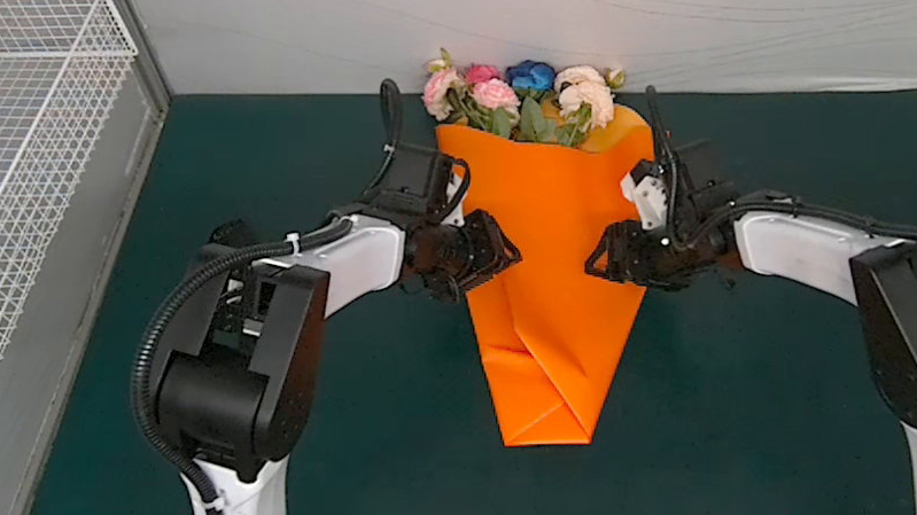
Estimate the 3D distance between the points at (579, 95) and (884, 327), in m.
0.660
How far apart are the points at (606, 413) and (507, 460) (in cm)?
11.9
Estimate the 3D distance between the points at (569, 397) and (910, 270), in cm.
42.1
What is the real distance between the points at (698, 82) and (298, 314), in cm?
86.4
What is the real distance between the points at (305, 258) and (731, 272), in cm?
39.2
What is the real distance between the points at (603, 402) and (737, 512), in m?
0.175
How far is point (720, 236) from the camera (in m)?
0.777
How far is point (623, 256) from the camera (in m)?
0.927
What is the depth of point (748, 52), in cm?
122.4
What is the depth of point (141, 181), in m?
1.153
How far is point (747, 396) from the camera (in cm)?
93.2
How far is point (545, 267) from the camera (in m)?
1.033
